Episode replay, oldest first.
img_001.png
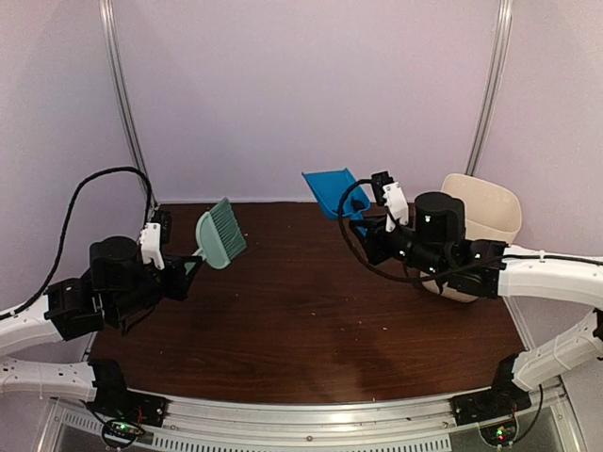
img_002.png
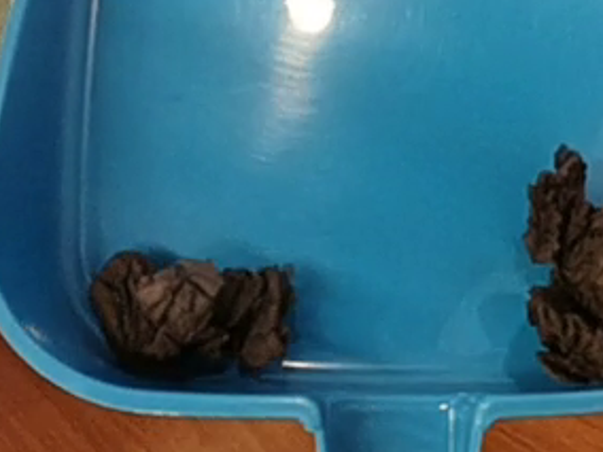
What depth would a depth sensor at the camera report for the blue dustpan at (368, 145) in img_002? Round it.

12 centimeters

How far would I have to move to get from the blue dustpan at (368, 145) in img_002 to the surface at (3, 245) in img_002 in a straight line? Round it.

6 centimeters

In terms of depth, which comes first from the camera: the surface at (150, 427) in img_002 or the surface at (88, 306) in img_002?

the surface at (88, 306) in img_002

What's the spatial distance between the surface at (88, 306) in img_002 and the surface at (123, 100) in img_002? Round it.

4 centimeters

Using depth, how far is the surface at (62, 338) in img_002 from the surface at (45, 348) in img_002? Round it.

1 centimeter

